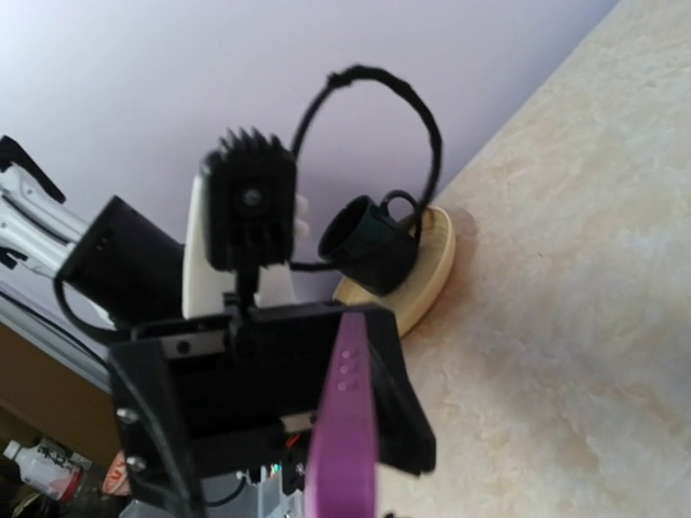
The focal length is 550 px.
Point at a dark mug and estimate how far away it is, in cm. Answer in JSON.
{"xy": [363, 227], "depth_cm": 59.1}
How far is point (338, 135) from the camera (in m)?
0.706
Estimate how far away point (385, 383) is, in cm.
20.3
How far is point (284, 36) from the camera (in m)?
0.650
